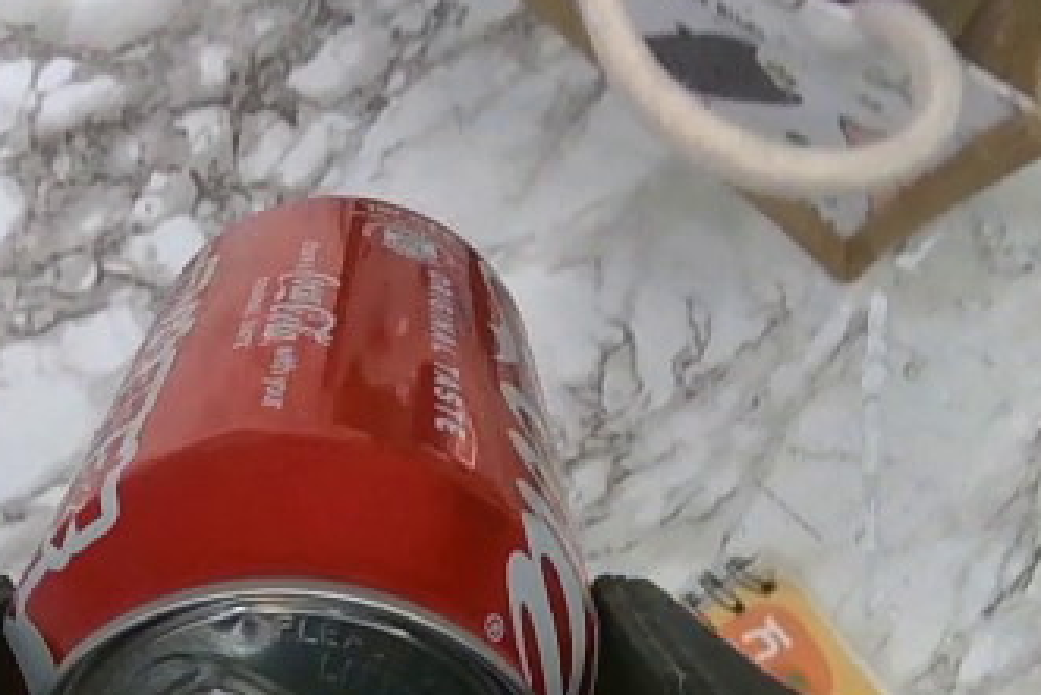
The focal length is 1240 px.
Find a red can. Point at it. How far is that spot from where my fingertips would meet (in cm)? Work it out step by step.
Where the fingertips would meet: pixel (310, 607), depth ~ 14.9 cm
Red can: pixel (306, 617), depth ~ 10.8 cm
Forward = object depth - fingertip depth = 10.8 - 14.9 = -4.1 cm
Right of the fingertips ~ 0.2 cm
Down from the fingertips ~ -0.4 cm
Total distance = sqrt(forward**2 + right**2 + down**2) = sqrt((-4.1)**2 + 0.2**2 + (-0.4)**2) = 4.1 cm
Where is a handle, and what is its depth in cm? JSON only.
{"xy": [768, 168], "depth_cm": 22.8}
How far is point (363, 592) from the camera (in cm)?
10.7
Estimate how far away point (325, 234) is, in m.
0.172
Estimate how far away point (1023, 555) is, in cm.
42.6
